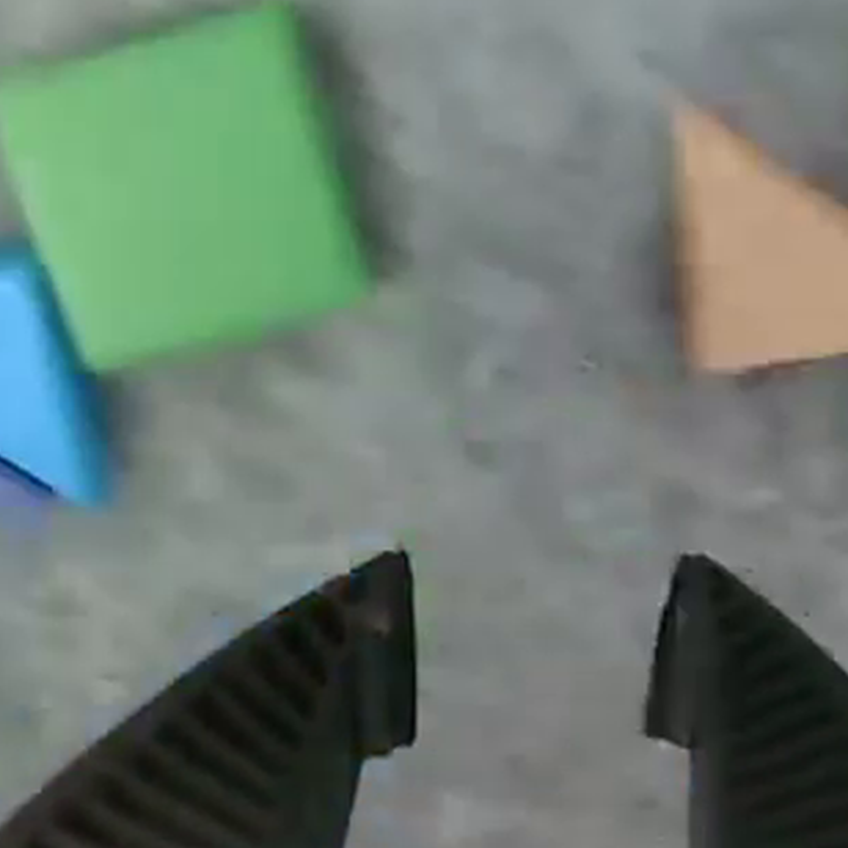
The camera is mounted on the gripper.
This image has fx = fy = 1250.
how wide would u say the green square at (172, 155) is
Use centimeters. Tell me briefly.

It's about 3.6 cm across.

